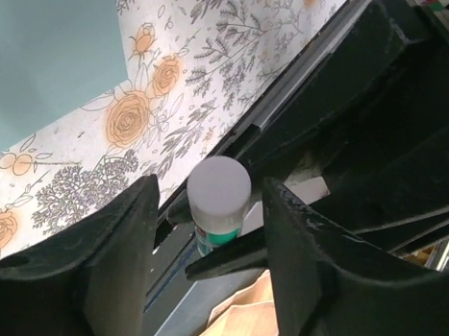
lateral correction for the glue stick at (219, 186):
Right by 0.4 centimeters
the glue stick at (219, 186) depth from viewpoint:
12.9 centimeters
